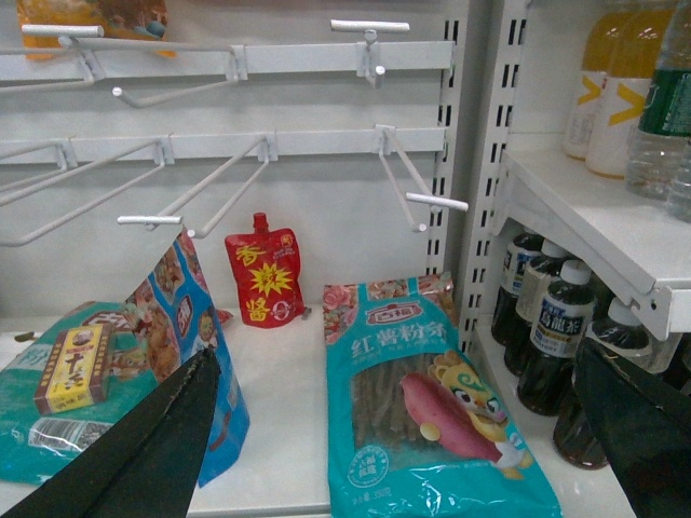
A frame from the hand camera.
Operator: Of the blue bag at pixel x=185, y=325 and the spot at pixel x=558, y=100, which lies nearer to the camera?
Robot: The blue bag at pixel x=185, y=325.
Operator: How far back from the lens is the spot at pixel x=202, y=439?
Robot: Roughly 9.0 cm.
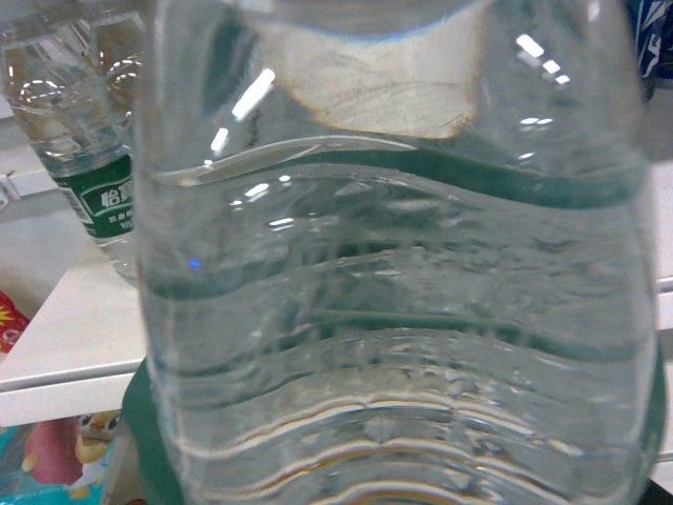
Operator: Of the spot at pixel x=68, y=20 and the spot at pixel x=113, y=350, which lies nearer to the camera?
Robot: The spot at pixel x=68, y=20.
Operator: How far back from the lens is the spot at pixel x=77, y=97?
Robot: Roughly 27.4 cm.
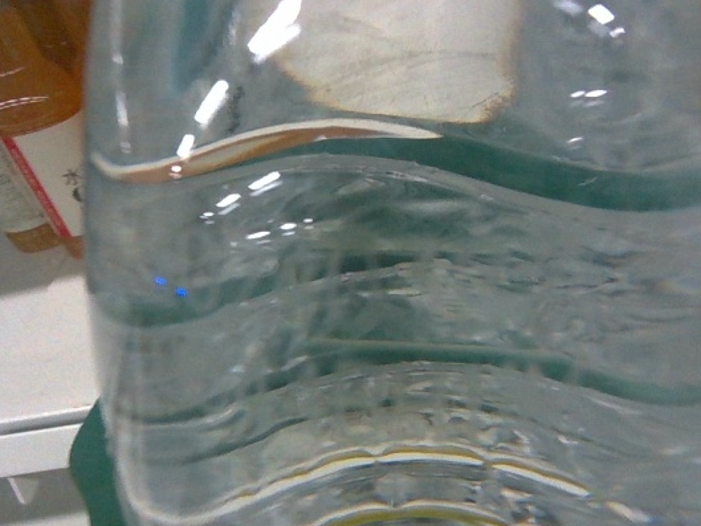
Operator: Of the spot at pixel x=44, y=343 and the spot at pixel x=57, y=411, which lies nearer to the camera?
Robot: The spot at pixel x=57, y=411.
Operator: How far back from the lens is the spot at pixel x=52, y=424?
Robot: Roughly 29.3 cm.
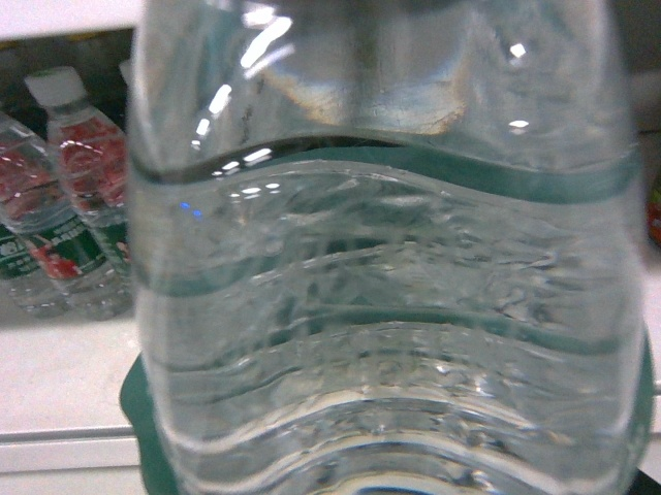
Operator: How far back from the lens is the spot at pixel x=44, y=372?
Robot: Roughly 37.0 cm.
